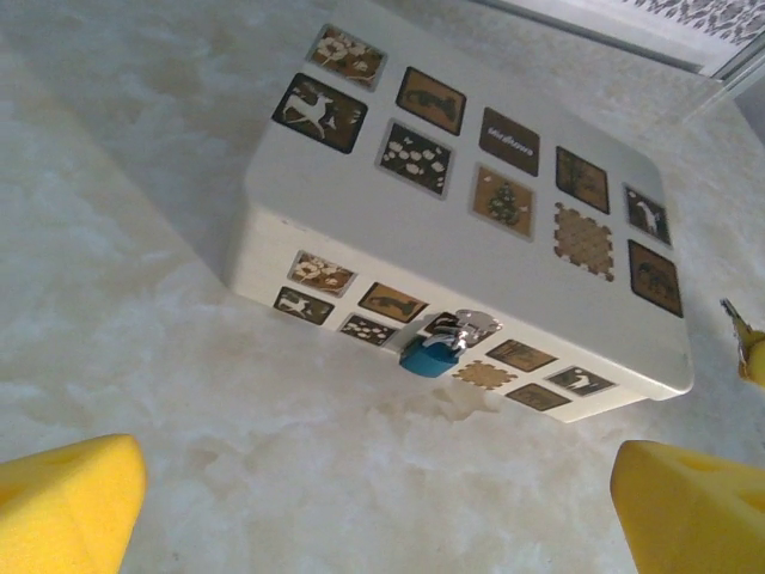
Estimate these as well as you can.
Point to a padlock, then give the depth in centimetres.

428,350, 25.3 centimeters

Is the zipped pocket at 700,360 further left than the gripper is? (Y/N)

not in this picture

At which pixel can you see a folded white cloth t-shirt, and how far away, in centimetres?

no folded white cloth t-shirt visible

